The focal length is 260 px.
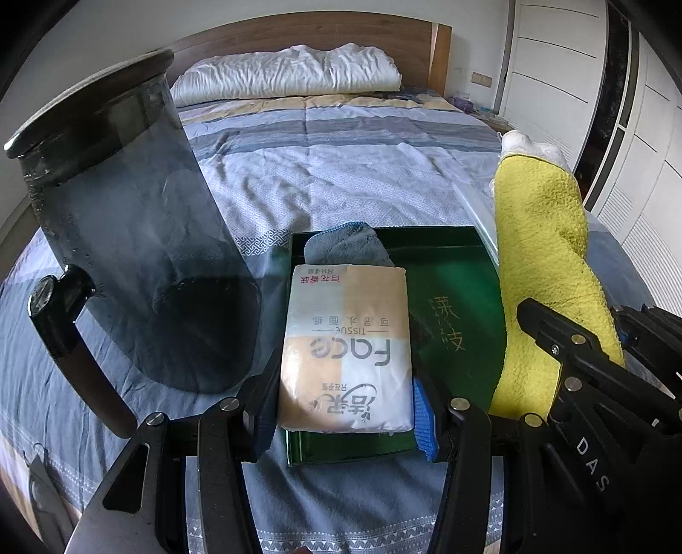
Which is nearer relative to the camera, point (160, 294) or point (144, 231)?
point (144, 231)

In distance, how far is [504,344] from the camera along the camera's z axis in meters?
0.226

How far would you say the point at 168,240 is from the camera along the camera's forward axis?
108 millimetres

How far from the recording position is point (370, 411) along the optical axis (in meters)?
0.086

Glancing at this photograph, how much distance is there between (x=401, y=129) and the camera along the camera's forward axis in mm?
606

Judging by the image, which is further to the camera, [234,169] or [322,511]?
[234,169]

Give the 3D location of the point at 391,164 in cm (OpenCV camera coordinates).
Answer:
(9.4, -22.8, 43.9)

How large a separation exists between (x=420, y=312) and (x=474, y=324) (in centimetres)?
6.0

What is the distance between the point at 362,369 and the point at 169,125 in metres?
0.132

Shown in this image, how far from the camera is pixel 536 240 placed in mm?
106

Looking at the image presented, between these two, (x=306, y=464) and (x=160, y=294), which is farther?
(x=306, y=464)

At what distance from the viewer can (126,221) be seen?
7.9 centimetres

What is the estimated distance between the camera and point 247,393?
0.268ft

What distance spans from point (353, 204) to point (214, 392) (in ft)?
0.946

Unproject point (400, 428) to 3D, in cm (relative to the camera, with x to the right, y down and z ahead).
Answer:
(2.1, 5.0, 8.3)

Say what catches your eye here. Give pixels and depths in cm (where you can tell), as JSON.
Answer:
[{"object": "green tray", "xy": [451, 298], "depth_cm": 25.9}, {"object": "dark glass jar", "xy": [127, 238]}]

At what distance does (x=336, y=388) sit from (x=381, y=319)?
1.25 inches

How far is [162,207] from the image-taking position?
0.097 m
